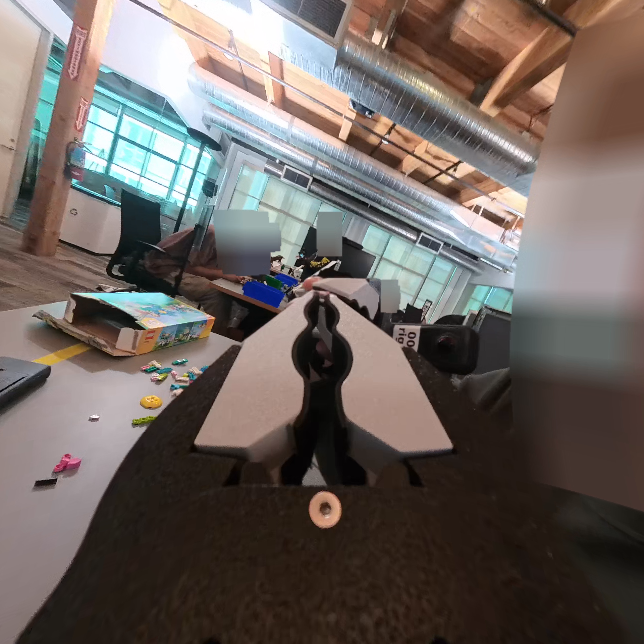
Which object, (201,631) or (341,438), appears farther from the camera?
(341,438)

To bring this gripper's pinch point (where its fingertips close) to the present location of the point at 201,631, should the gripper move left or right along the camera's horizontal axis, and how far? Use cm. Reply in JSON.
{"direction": "left", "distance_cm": 1.7}

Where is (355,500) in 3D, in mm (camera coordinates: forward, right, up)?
(51, 6, -34)

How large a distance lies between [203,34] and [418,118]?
12.310 feet

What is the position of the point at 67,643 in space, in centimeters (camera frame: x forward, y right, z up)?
(3.6, -3.4, -4.3)

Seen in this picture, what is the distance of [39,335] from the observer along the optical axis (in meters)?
0.489

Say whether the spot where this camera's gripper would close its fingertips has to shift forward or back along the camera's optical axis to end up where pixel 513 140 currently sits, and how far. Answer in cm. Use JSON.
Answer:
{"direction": "forward", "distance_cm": 231.5}

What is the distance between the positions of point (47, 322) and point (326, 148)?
491.3 centimetres

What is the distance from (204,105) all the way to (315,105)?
1950 mm

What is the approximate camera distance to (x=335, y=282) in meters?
0.172

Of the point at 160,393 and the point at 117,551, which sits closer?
the point at 117,551

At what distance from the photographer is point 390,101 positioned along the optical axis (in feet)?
7.811

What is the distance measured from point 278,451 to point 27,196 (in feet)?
20.724

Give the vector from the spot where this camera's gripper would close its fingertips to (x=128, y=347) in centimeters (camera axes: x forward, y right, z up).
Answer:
(39.5, -39.2, -6.6)

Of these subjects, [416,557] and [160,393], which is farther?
[160,393]

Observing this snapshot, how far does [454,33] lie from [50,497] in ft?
12.734

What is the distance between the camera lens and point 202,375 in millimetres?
83

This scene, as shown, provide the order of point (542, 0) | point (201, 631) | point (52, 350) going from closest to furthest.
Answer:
point (201, 631), point (52, 350), point (542, 0)

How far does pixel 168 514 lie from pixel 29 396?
0.479m

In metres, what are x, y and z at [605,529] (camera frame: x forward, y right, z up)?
(0.229, 0.241, -0.176)

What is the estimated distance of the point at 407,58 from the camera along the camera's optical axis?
2.859 m

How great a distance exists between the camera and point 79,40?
2481 millimetres

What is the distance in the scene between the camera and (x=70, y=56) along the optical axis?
2.498m

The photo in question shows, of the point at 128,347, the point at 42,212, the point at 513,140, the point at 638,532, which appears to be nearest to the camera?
the point at 638,532

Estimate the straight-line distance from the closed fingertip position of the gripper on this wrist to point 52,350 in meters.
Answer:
0.567

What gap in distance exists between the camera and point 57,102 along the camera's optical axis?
100.67 inches

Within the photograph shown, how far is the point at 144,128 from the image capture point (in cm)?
477.2
